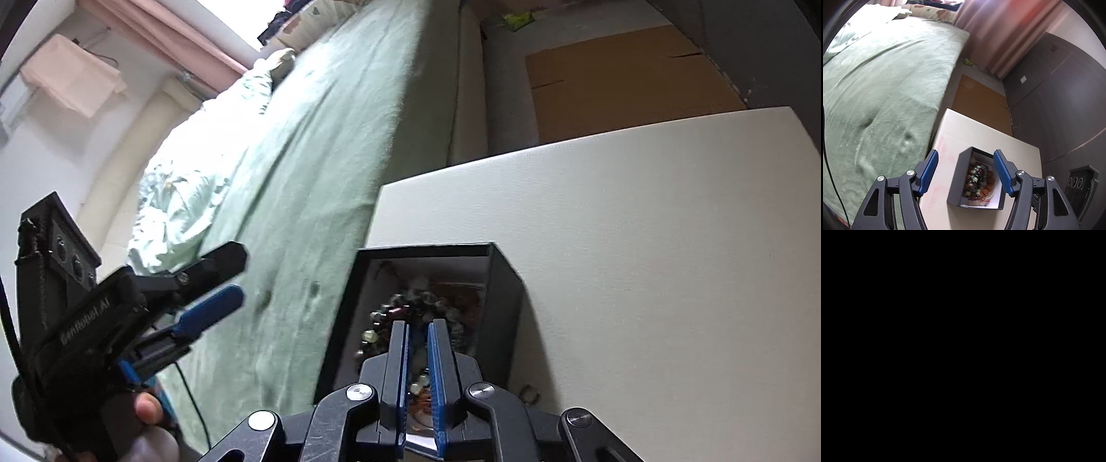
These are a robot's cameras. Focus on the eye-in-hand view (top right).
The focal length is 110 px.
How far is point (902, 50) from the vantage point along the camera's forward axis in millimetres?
345

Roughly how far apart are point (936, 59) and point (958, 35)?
2.173ft

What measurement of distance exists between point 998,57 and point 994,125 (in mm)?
997

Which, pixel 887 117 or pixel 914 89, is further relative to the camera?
pixel 914 89

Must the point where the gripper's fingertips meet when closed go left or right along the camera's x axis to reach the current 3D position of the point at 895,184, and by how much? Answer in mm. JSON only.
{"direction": "left", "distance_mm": 52}

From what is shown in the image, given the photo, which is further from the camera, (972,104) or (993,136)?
(972,104)

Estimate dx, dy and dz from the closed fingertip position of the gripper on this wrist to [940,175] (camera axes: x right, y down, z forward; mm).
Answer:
(-51, 75, 73)

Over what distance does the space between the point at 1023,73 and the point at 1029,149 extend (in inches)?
47.85

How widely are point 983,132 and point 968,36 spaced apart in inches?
44.78

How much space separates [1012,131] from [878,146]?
116.1 centimetres

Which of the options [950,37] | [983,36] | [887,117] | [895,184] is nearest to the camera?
[895,184]

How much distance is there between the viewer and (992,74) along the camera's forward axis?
160.3 centimetres

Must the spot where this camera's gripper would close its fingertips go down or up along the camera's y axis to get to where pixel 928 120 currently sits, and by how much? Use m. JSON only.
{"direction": "up", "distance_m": 0.041}

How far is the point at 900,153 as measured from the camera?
18.7 cm

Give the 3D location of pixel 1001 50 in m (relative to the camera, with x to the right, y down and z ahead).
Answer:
(0.487, -0.969, 1.179)

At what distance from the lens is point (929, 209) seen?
155mm

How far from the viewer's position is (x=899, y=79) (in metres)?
0.270

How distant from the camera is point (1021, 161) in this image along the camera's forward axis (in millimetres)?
329

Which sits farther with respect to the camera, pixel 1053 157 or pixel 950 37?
pixel 950 37

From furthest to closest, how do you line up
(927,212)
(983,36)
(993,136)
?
(983,36), (993,136), (927,212)

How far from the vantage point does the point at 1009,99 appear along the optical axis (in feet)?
4.397

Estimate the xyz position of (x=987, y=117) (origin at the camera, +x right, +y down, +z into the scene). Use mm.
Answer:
(219, -52, 1040)

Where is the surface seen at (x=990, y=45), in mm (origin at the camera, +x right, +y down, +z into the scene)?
(333, -1011, 1123)

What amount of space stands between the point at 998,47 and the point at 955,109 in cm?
102.9

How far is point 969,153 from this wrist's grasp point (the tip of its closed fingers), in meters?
0.071

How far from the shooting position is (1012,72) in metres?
1.434

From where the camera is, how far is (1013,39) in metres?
0.994
